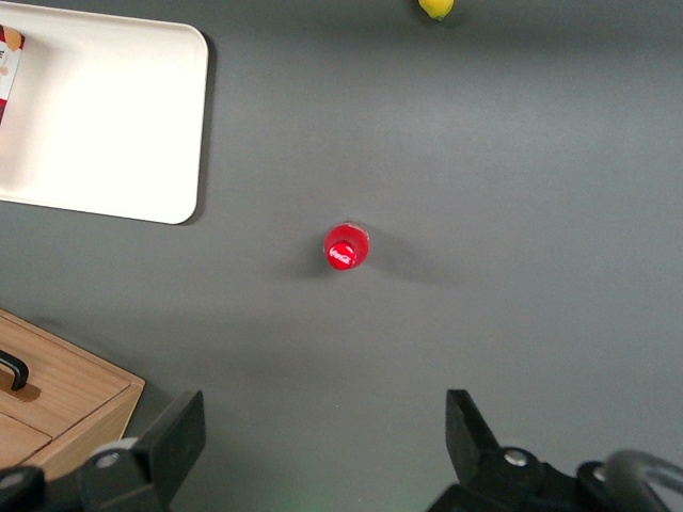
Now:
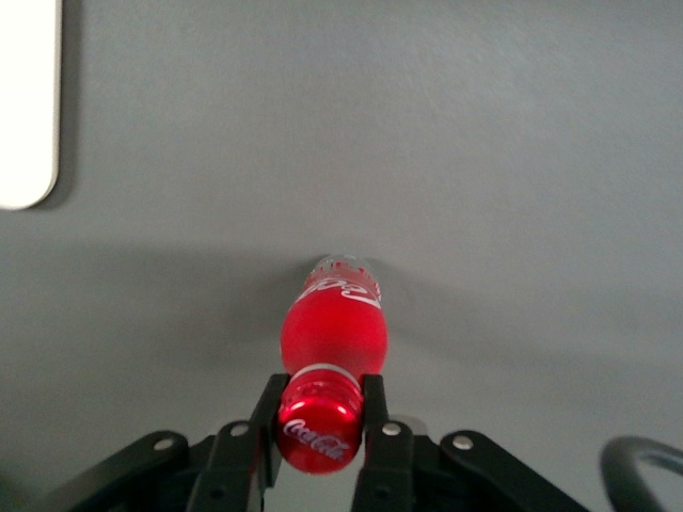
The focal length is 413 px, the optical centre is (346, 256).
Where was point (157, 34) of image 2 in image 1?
[247, 134]
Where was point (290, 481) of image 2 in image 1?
[324, 388]
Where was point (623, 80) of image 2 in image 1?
[497, 144]
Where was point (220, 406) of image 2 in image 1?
[281, 341]
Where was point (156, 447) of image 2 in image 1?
on the gripper
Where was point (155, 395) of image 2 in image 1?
[243, 335]
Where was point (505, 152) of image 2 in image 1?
[436, 185]
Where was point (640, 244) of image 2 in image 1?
[520, 233]
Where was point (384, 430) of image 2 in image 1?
on the gripper
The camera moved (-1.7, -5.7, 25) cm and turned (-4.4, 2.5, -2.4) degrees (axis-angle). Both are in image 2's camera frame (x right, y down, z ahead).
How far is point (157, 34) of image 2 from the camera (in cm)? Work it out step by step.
Match in image 1: (247, 134)
Lens distortion: small
Corrected for the turn = (247, 134) rotated by (4.4, -2.5, 2.4) degrees = (231, 92)
Disparity in x = 231 - 157 = 74 px
Pixels from centre = 231 - 346 = -115 px
Depth = (focal length * move right - pixels from centre * move ahead) / disparity = (413 * (-1.7) - (-115) * 25) / 74 = (-702.1 - (-2875)) / 74 = 2172.9 / 74 = 29.4 cm
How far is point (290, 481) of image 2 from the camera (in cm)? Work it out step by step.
Match in image 1: (324, 388)
Lens distortion: small
Corrected for the turn = (324, 388) rotated by (4.4, -2.5, 2.4) degrees = (302, 353)
Disparity in y = 353 - 481 = -128 px
Pixels from centre = 353 - 256 = 97 px
Depth = (focal length * move down - pixels from centre * move ahead) / disparity = (413 * (-5.7) - 97 * 25) / (-128) = (-2354.1 - 2425) / (-128) = -4779.1 / (-128) = 37.3 cm
